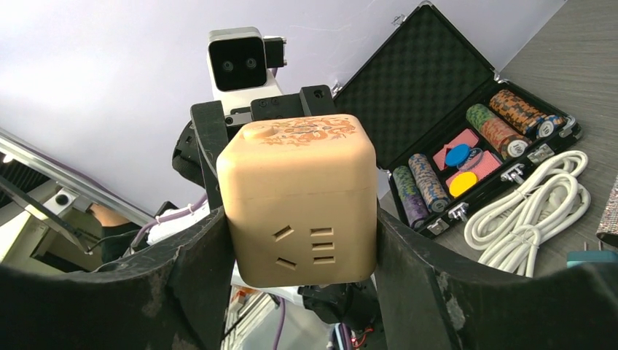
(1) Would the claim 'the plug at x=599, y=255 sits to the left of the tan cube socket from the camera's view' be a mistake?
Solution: Yes
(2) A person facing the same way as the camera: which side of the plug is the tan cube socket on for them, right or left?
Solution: Left
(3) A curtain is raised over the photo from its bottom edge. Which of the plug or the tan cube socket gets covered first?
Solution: The plug
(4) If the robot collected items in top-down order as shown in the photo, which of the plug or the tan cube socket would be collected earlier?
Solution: The tan cube socket
